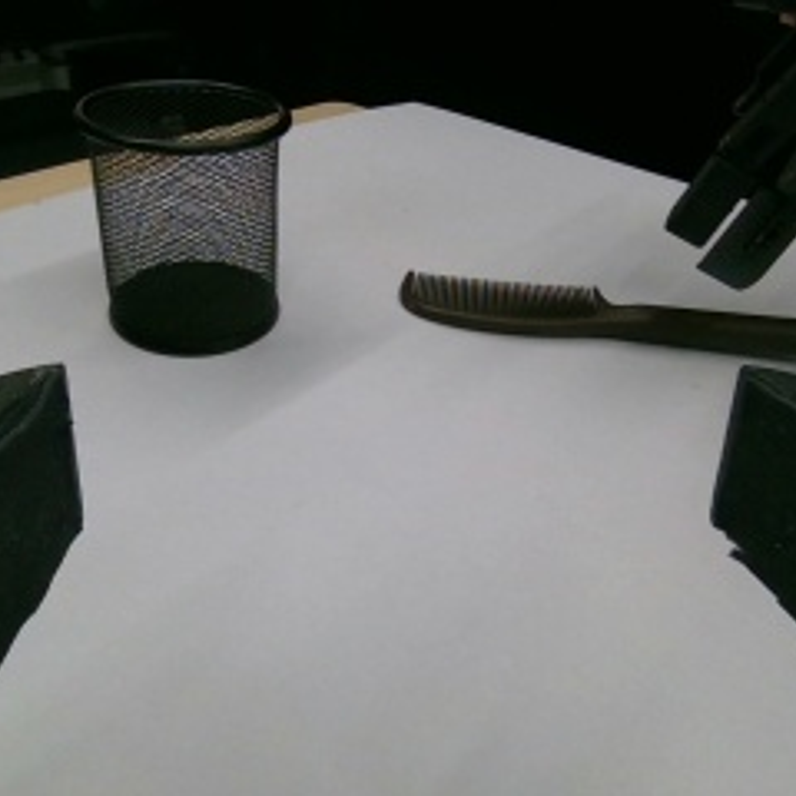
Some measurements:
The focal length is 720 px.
[request] Along the image's horizontal, which way should someone push the cup to move it toward the comb, left or right?
[reply] right
[request] Scanning the photo from the right edge inward, does the comb show up earlier than the cup?
[reply] yes
